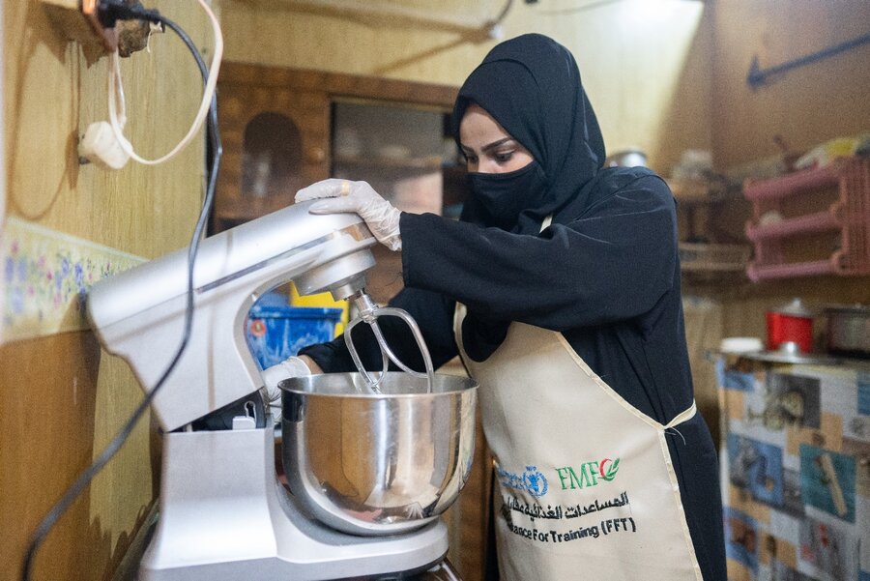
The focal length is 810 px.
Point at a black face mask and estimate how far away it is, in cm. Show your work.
Position in the image: (509, 192)
Opposite edges: (478, 200), (546, 183)
Size in pixels = √((546 - 478)² + (200 - 183)²) = 70 px
Physical size ≈ 11.4 cm
Depth = focal length · physical size / size in pixels = 810 · 11.4 / 70 = 131.9 cm
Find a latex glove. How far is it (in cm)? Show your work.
Position in the image: (357, 204)
Opposite edges: (310, 185), (398, 227)
Size in pixels = √((398 - 310)² + (227 - 185)²) = 98 px
Physical size ≈ 11.4 cm
Depth = focal length · physical size / size in pixels = 810 · 11.4 / 98 = 94.2 cm
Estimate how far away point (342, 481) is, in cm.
86.7
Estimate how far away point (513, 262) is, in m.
1.005
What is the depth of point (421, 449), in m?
0.864
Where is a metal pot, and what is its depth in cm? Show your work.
Position in the image: (377, 448)
Opposite edges: (282, 451), (474, 444)
Size in pixels = √((474 - 282)² + (451 - 444)²) = 192 px
Physical size ≈ 20.6 cm
Depth = focal length · physical size / size in pixels = 810 · 20.6 / 192 = 86.9 cm
